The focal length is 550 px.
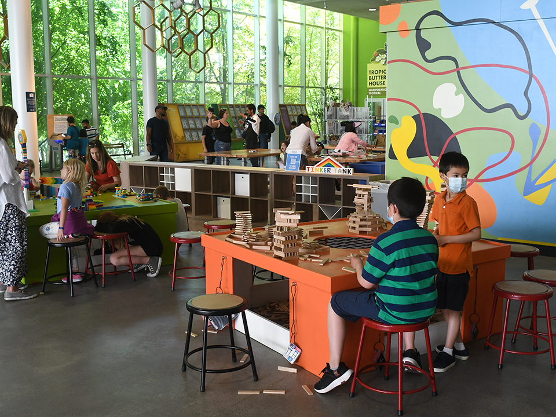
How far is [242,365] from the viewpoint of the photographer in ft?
11.1

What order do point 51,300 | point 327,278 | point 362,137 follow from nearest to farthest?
point 327,278
point 51,300
point 362,137

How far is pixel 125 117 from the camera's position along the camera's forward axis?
16837 millimetres

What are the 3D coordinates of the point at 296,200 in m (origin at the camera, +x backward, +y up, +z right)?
(-7.71, 0.12, 0.26)

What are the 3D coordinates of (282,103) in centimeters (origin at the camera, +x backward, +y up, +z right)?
(-1974, 376, 18)

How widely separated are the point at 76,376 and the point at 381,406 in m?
1.83

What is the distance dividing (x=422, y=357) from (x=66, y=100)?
46.8 ft

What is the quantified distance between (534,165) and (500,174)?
1.29ft

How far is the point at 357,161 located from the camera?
8.92m

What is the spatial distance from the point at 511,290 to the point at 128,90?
50.2 ft

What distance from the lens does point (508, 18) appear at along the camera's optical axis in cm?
637

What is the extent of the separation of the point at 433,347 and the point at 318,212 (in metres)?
4.19

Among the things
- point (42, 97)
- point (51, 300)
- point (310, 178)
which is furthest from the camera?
point (42, 97)

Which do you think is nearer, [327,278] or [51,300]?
[327,278]

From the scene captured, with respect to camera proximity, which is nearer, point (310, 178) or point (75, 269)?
point (75, 269)

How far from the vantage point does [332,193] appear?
752 centimetres

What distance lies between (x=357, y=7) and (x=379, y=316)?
17379 millimetres

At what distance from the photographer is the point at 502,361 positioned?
3417mm

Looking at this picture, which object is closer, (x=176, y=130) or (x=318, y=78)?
(x=176, y=130)

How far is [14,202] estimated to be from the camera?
4662 mm

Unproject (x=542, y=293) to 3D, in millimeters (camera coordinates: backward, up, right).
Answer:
(-3282, -504, 1571)

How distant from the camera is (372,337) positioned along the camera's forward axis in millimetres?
3300

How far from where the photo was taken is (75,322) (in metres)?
4.26
